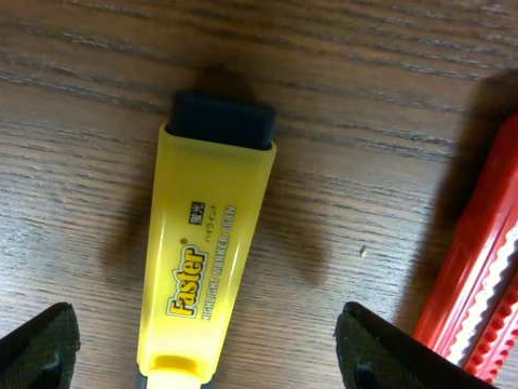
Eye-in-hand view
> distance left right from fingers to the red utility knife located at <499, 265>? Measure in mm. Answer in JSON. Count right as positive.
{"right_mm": 75}
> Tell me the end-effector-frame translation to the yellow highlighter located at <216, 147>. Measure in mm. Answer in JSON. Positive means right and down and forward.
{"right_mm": 2, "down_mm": -49, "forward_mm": -1}
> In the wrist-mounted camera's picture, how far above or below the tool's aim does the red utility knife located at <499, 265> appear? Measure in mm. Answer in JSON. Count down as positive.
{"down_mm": -17}
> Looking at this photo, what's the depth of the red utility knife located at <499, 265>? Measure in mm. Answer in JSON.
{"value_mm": 89}
